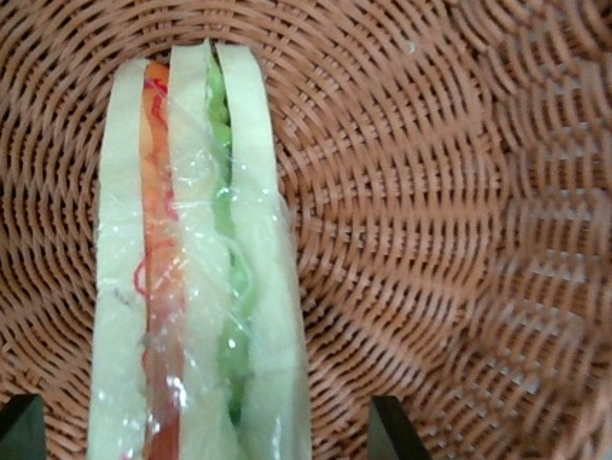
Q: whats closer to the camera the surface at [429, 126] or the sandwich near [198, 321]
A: the sandwich near [198, 321]
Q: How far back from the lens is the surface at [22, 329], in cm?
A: 21.2cm
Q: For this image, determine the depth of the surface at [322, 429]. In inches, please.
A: 8.8in
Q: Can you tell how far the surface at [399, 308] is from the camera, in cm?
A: 21.2cm
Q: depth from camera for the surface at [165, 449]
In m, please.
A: 0.112m
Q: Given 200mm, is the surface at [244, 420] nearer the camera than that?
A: yes
